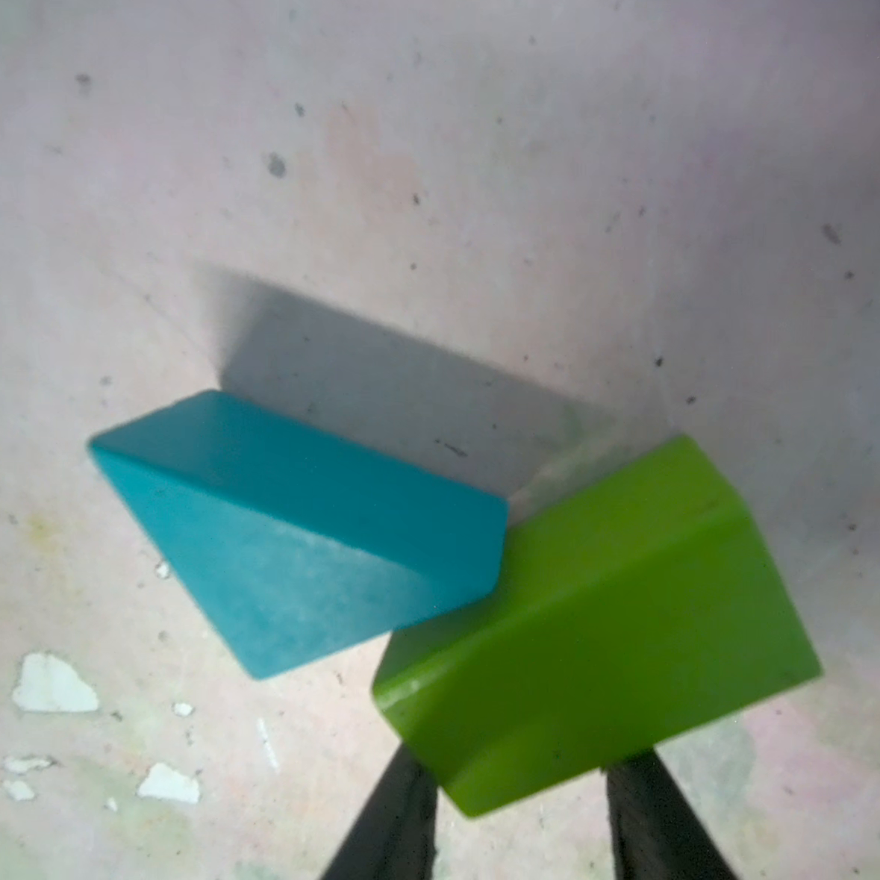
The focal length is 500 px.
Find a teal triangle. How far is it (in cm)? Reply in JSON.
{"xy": [300, 534], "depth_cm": 6.9}
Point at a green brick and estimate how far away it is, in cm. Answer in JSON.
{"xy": [595, 628], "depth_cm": 6.9}
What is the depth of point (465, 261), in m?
0.085
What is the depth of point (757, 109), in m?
0.076
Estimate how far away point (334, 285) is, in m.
0.087
